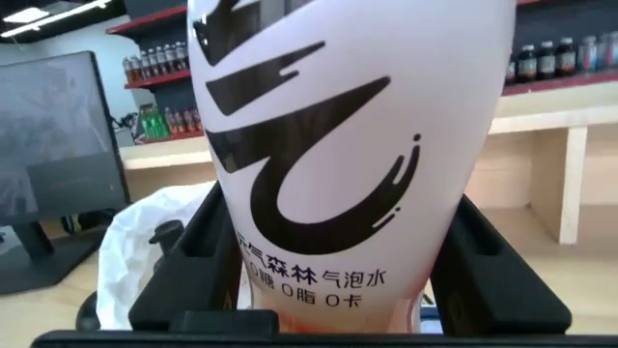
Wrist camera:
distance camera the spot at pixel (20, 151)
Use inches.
23.8
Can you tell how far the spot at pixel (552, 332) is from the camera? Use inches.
2.6
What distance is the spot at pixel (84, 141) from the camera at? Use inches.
23.3
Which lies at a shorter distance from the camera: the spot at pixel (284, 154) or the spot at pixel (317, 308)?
spot at pixel (284, 154)
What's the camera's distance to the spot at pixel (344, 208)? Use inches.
2.6
